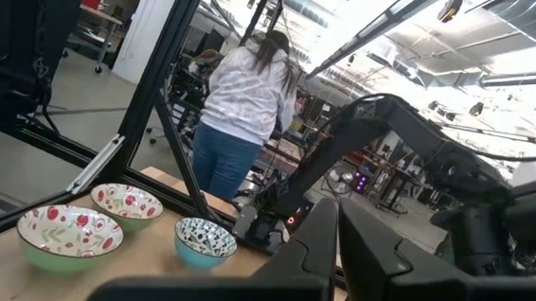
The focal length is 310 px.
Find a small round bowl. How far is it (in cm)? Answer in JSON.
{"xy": [70, 235], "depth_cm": 46.0}
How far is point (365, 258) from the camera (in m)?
0.07
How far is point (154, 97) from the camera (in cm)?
68.7
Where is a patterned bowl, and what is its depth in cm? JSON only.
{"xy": [205, 243], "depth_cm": 62.2}
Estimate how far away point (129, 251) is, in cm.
52.4
